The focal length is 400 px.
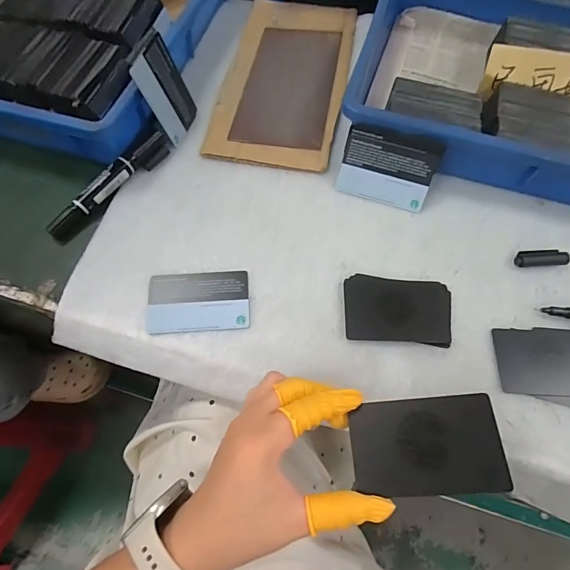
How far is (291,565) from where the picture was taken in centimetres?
30.3

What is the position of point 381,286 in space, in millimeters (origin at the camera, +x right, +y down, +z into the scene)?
(85, 1, 350)

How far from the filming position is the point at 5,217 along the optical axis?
14.68 inches

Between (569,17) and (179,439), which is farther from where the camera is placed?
(569,17)

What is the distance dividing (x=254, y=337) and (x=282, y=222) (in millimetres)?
117

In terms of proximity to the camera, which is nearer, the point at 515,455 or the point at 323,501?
the point at 323,501

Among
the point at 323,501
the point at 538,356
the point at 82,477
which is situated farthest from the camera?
the point at 82,477

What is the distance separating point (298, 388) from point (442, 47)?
455 mm

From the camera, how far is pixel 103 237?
364mm

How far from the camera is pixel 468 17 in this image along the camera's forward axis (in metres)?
0.469

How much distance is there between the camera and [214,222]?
378 mm

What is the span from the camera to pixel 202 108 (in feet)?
1.446

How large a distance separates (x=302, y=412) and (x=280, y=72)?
15.55 inches

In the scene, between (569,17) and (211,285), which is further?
(569,17)

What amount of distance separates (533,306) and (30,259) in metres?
0.444

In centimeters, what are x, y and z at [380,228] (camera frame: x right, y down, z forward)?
(9.1, -5.4, 38.0)

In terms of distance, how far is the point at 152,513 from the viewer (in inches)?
9.29

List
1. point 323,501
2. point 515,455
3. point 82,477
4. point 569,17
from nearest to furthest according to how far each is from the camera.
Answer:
1. point 323,501
2. point 515,455
3. point 569,17
4. point 82,477

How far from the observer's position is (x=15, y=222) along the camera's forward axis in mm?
369

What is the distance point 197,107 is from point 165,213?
0.470 feet

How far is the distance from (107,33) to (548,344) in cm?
51.0

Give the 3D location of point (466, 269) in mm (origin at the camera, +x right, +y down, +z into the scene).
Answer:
(165, -14, 361)

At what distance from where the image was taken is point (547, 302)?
0.347 m
